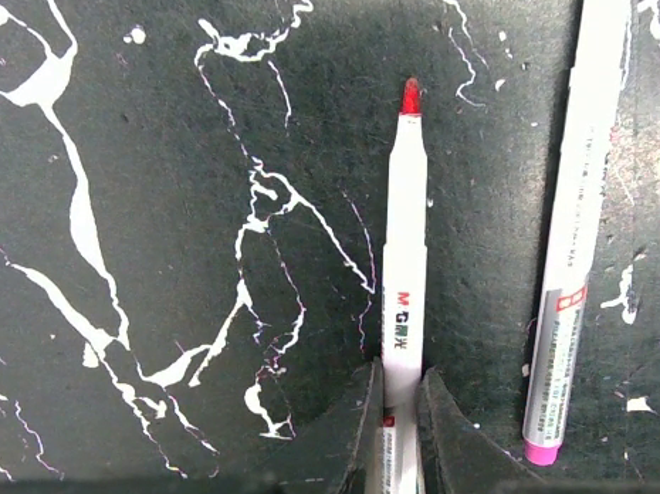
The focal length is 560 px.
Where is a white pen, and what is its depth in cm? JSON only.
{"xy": [595, 81], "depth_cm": 11.0}
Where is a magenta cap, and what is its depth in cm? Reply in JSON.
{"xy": [538, 454], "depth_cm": 14.9}
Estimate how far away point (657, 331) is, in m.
0.14
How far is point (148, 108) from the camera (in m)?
0.12
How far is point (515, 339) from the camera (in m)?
0.14
